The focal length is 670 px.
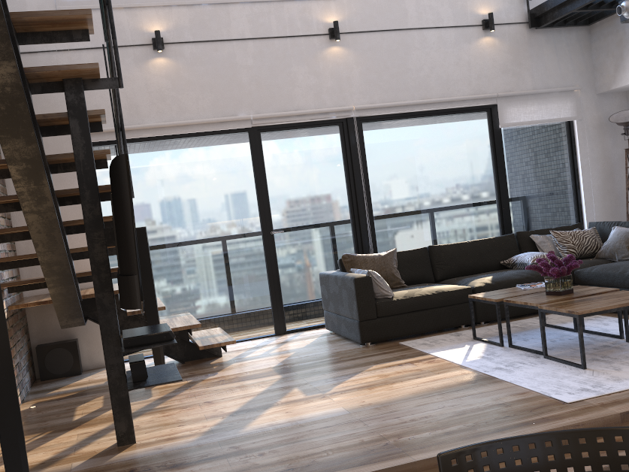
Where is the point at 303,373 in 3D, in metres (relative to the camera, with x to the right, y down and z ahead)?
(-0.08, 1.00, 4.77)

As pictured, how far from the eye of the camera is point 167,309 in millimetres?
6235

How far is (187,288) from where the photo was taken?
629 centimetres

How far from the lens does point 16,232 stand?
443 centimetres

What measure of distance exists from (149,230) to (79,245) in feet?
2.10

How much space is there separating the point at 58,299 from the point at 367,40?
3955mm

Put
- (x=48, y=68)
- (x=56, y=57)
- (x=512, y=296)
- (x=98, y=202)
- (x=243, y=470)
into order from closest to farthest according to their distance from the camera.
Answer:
(x=243, y=470) → (x=48, y=68) → (x=98, y=202) → (x=512, y=296) → (x=56, y=57)

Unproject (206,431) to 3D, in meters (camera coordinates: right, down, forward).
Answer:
(-0.60, 1.09, 3.66)

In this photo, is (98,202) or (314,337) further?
(314,337)

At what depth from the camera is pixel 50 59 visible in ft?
19.4

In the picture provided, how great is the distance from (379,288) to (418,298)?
0.34 meters

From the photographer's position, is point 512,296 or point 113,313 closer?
point 113,313

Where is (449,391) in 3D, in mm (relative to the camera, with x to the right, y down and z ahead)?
(786, 908, 3889)

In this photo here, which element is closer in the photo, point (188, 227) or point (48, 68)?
point (48, 68)

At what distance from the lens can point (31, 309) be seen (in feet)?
19.1

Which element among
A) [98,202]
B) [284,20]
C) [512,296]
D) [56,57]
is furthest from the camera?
[284,20]

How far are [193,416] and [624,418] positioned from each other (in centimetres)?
237

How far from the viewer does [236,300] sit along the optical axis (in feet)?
21.1

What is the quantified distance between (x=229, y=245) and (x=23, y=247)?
1850mm

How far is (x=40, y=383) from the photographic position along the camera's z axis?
5.59m

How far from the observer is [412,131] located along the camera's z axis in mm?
6993

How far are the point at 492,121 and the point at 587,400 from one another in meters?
4.36

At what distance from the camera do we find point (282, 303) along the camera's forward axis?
657 cm
